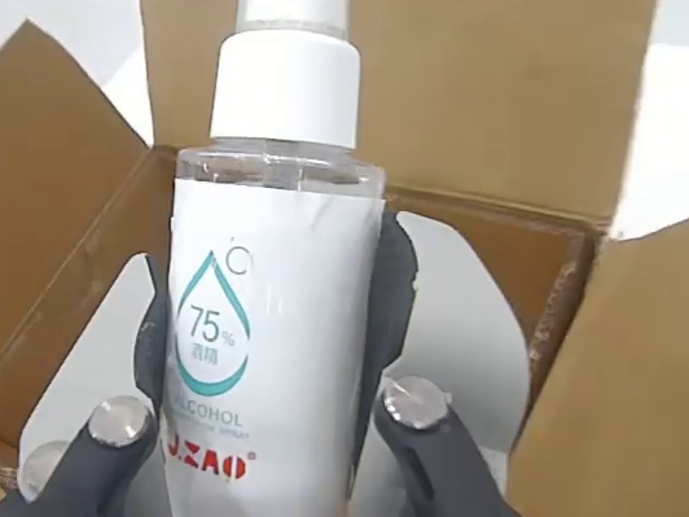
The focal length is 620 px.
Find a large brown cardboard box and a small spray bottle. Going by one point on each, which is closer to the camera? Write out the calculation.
Large brown cardboard box: at (674, 458), depth: about 16.7 cm
Small spray bottle: at (276, 215), depth: about 10.3 cm
Comparison: 10.3 < 16.7
Closer: small spray bottle
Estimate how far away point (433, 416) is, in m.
0.084
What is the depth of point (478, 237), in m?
0.309
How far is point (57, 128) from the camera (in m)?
0.377
